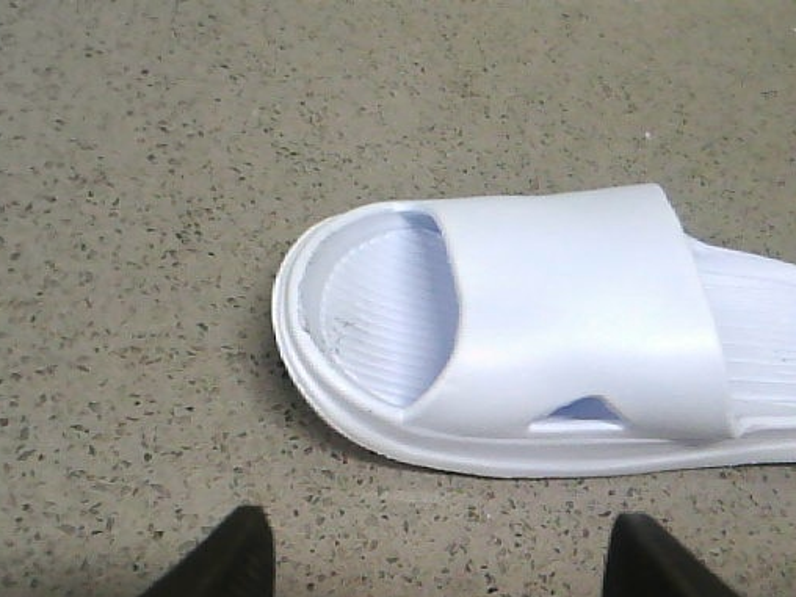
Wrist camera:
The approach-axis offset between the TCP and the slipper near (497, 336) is 10.3 centimeters.
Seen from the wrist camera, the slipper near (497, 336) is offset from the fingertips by 1.6 centimeters to the right.
